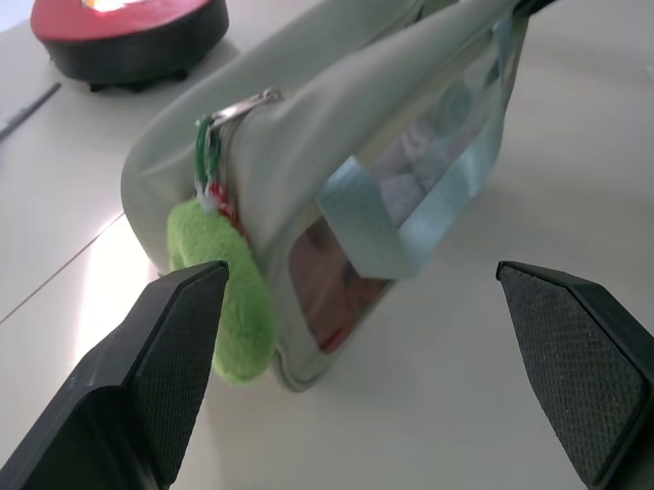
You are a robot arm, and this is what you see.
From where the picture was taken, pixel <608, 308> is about 3 inches away.
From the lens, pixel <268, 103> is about 6 inches away.
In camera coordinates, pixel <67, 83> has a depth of 18 inches.
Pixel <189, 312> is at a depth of 3 inches.
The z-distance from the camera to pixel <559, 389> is 3 inches.
